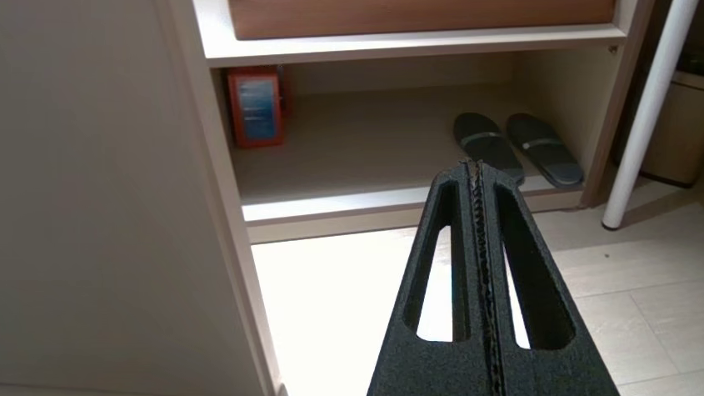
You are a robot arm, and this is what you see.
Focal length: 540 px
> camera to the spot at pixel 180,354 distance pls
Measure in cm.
Roughly 81.8 centimeters.
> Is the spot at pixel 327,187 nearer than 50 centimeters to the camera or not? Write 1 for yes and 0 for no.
0
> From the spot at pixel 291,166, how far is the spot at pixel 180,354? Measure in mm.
Roughly 555 millimeters.
